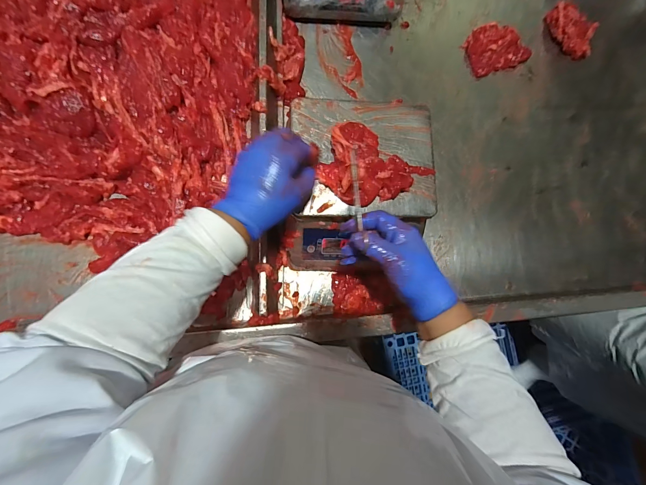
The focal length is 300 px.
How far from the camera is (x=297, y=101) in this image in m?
0.470

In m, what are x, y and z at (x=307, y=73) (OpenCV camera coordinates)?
(-0.031, -0.338, 0.611)

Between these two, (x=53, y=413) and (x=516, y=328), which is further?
(x=516, y=328)

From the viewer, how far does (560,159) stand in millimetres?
650

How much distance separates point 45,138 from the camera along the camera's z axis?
1.611ft

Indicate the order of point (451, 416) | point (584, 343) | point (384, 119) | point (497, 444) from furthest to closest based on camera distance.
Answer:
point (584, 343), point (384, 119), point (451, 416), point (497, 444)

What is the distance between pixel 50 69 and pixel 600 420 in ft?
5.933

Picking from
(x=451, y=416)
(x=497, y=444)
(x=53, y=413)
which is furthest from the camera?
(x=451, y=416)

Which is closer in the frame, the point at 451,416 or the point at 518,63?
the point at 451,416

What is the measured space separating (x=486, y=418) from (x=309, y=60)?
0.657m

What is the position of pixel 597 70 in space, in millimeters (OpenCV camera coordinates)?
(623, -391, 692)

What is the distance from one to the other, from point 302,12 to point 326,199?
403 millimetres

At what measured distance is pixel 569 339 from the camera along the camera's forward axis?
0.848 metres

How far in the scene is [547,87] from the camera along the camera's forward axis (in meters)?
0.678

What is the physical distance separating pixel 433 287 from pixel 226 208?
0.842ft

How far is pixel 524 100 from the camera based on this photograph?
0.671 metres

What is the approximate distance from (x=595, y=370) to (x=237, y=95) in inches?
42.67

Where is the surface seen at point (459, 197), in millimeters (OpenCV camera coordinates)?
(274, -91, 612)

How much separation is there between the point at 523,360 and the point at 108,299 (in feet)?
4.396

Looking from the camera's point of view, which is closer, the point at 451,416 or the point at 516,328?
the point at 451,416

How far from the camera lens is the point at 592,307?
0.573m

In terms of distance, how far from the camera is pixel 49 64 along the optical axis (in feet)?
1.553

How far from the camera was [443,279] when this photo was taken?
1.194 ft
